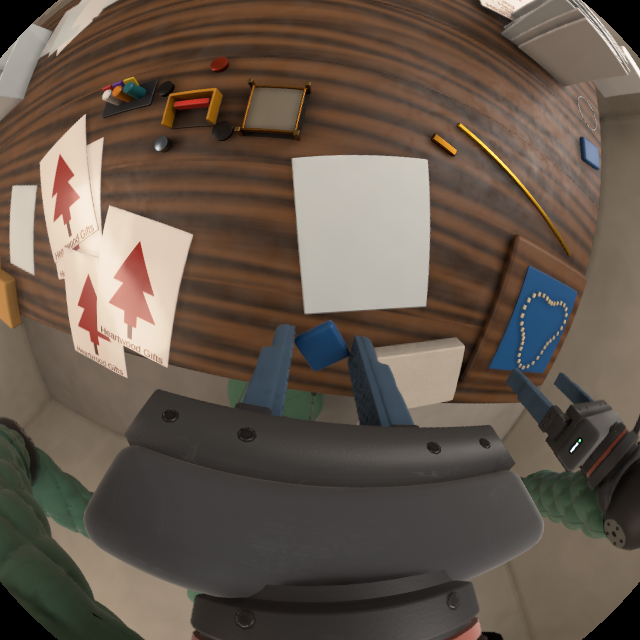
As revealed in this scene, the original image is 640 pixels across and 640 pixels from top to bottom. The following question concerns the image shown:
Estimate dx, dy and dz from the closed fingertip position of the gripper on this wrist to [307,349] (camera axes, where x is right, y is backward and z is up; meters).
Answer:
(-0.009, 0.008, -0.002)

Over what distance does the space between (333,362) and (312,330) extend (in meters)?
0.024

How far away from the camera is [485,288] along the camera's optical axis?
41.4 cm

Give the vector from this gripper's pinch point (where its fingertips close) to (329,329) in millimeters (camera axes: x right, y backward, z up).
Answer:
(4, 13, 10)

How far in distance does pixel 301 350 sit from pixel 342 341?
24mm

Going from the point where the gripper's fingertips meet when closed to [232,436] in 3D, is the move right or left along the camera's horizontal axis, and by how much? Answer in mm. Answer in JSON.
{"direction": "left", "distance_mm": 22}

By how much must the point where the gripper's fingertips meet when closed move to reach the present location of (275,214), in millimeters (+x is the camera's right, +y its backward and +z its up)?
(-71, -212, 181)

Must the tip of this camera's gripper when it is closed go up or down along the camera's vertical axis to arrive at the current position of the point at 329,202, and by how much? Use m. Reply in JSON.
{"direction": "up", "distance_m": 0.196}

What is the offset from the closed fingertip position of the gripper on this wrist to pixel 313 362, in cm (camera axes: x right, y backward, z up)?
(-0.5, 0.4, -1.0)

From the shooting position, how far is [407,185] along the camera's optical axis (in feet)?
1.118

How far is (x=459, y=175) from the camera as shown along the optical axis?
0.332m

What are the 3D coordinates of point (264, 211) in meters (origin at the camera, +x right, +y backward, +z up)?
(-0.087, -0.361, 0.171)

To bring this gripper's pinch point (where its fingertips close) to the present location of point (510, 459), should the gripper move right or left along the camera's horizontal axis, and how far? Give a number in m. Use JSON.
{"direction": "right", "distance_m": 0.058}

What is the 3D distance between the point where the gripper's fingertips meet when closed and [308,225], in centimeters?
27.1

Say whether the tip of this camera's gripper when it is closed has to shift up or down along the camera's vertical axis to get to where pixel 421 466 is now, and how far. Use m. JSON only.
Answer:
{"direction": "down", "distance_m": 0.022}

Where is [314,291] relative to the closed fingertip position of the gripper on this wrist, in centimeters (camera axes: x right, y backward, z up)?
(-1.1, -25.9, 6.2)

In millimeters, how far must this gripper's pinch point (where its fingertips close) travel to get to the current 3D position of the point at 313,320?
285

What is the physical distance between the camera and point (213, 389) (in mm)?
1436

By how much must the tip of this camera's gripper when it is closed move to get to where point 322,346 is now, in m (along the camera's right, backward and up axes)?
(0.000, 0.009, 0.000)

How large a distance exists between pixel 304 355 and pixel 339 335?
0.94 inches
